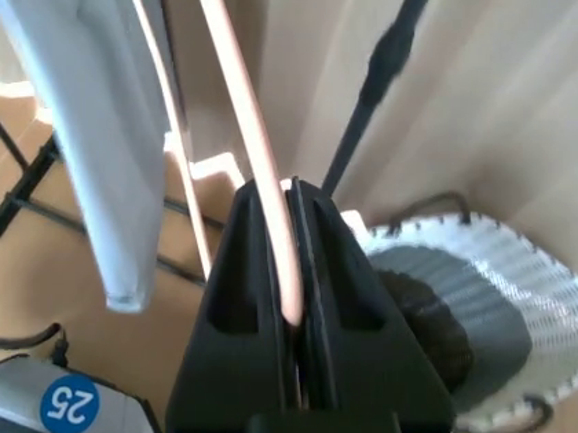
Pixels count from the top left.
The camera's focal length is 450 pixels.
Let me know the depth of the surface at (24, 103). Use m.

1.204 m

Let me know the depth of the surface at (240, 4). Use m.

0.741 m

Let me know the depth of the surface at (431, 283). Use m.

0.952 m

